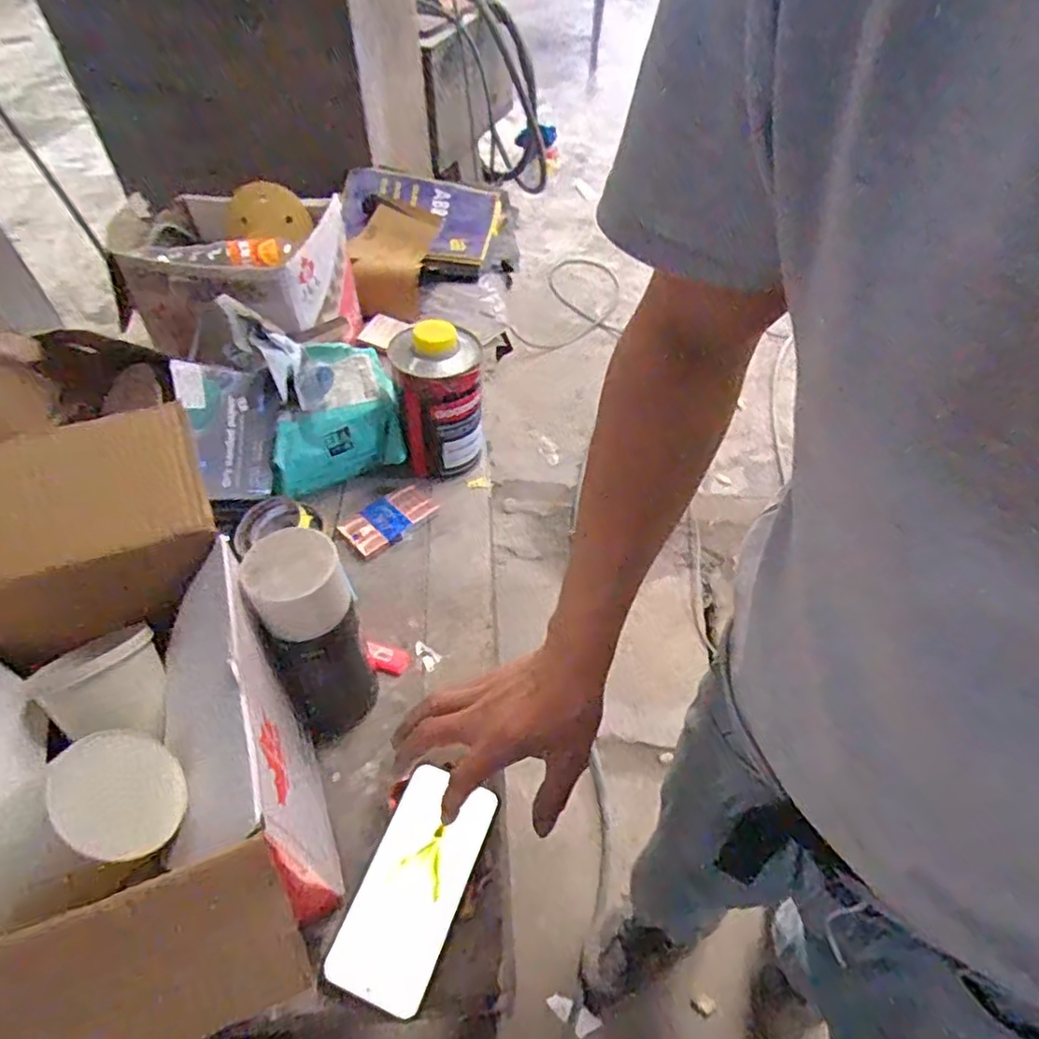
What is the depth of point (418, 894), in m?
0.46
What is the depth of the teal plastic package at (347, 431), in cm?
73.4
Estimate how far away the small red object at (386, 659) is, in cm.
60.3
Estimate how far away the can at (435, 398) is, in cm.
72.5
